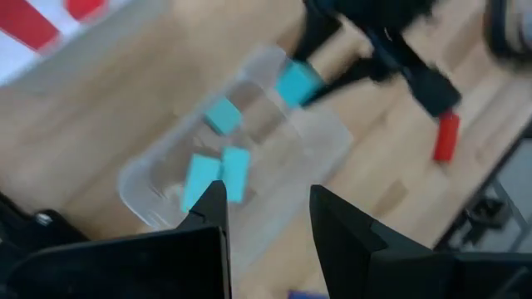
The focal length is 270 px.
Operator: Width across the blue bar block at 300,81, please. Use millimetres. Return JSON.
Robot: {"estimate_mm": 35}
Operator: Please tell me the depth of the blue bar block at 300,81 as seen from the camera. Use millimetres. Return JSON.
Robot: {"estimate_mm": 236}
Operator: what depth is the red block at 32,23 at
Use millimetres. Return JSON.
Robot: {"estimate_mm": 239}
